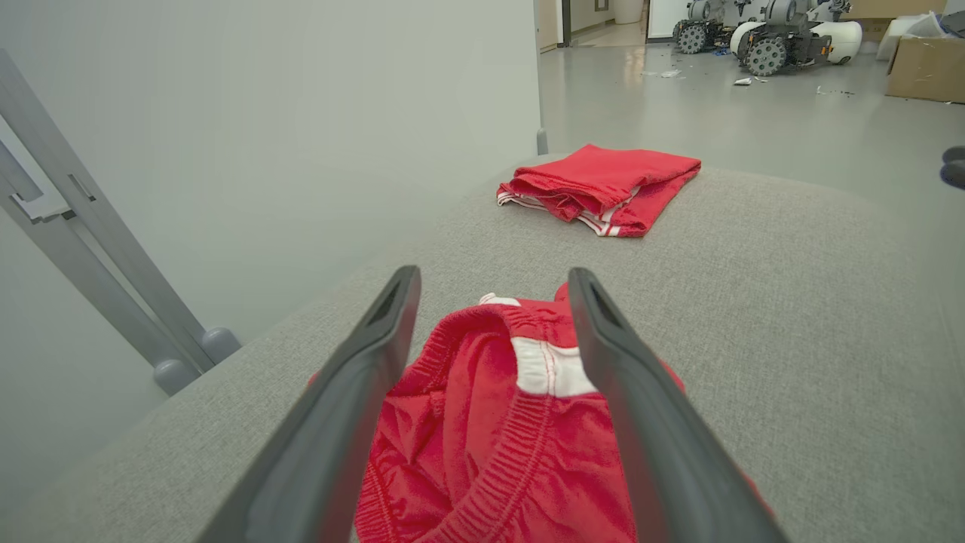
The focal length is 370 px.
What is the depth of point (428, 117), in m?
0.76
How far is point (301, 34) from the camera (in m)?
0.53
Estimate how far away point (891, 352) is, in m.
0.23
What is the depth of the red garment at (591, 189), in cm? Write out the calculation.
Real size ~ 18.4 cm
Opposite edges: (509, 182), (673, 197)
Size in the image = sqrt((673 - 509)**2 + (197 - 182)**2) = 165 px
Distance from the camera = focal length * real size / size in the image = 370 * 18.4 / 165 = 41.3 cm
